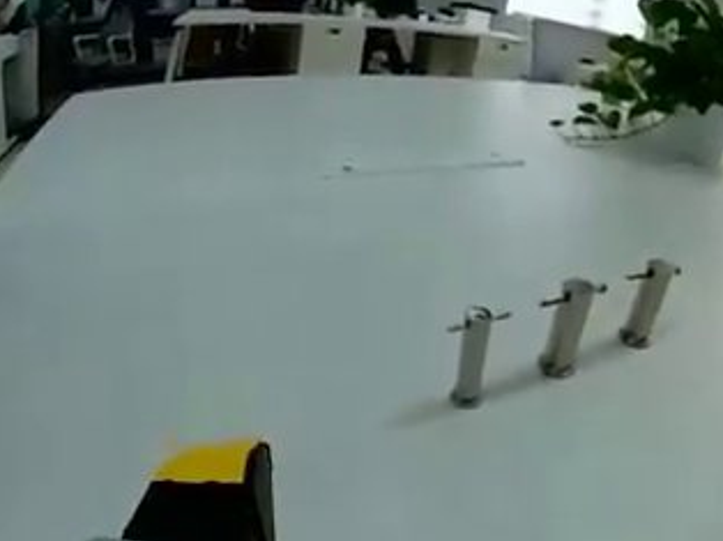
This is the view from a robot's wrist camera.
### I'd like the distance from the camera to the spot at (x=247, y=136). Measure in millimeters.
670 mm

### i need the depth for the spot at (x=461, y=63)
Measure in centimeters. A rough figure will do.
323 cm

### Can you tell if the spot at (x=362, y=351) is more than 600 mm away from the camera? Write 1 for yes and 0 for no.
0

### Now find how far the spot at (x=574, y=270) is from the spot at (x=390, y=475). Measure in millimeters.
266 mm

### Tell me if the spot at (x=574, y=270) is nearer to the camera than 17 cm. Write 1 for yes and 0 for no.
0

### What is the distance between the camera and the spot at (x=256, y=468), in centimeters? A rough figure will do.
10 cm

